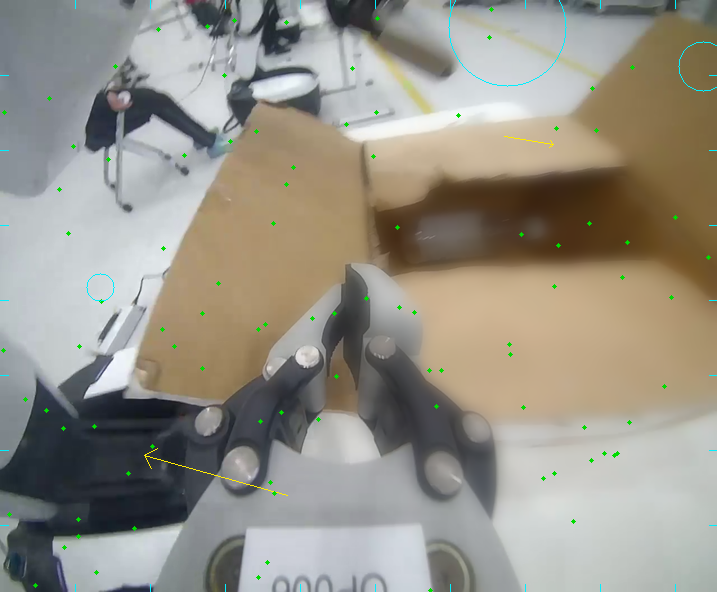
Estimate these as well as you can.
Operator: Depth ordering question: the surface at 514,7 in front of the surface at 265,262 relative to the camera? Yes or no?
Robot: No.
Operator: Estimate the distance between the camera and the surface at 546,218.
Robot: 12 inches.
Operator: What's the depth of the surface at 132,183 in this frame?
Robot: 81 inches.
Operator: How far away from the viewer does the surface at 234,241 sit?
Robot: 7 inches.
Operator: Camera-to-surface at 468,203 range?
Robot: 13 inches.
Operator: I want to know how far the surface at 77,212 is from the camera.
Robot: 78 inches.
